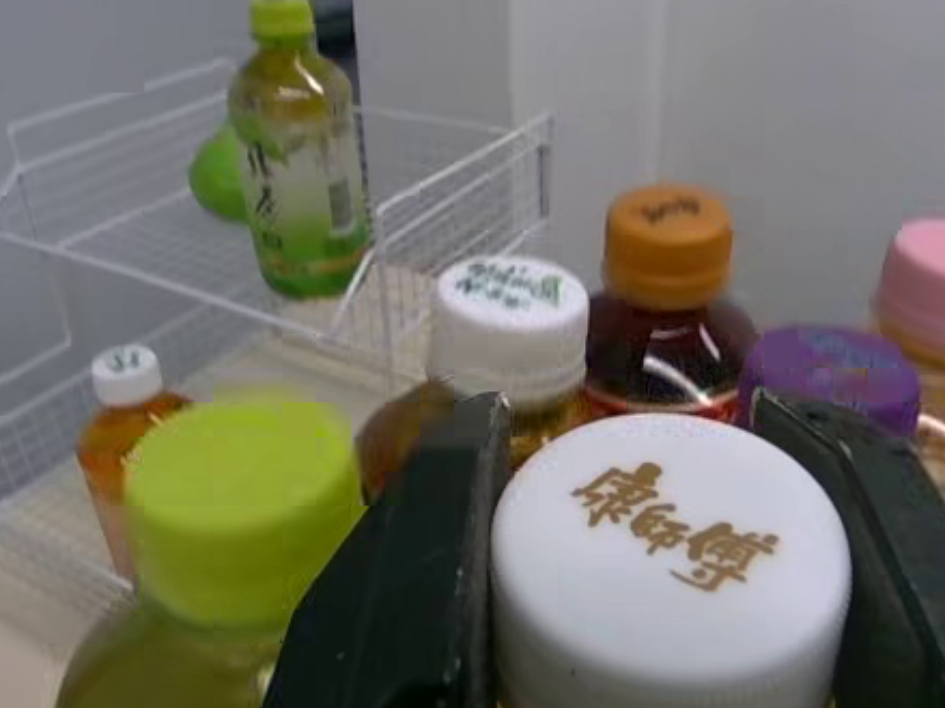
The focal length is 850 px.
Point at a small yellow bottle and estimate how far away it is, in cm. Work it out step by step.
Pixel: (670, 558)
Endpoints: (496, 631), (840, 631)
Apparent size = 840 - 496 = 344 px
True size ≈ 2.8 cm
Depth = focal length × true size / apparent size = 850 × 2.8 / 344 = 6.9 cm
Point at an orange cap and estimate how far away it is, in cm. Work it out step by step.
Pixel: (670, 235)
Endpoints: (605, 246), (730, 246)
Apparent size = 730 - 605 = 125 px
True size ≈ 3.0 cm
Depth = focal length × true size / apparent size = 850 × 3.0 / 125 = 20.4 cm
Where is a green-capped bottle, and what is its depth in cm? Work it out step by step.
Pixel: (287, 97)
Endpoints: (245, 153), (356, 138)
Apparent size = √((356 - 245)² + (153 - 138)²) = 112 px
True size ≈ 5.7 cm
Depth = focal length × true size / apparent size = 850 × 5.7 / 112 = 43.3 cm
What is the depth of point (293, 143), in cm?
42.5
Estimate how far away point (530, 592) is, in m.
0.069
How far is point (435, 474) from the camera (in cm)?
7.6
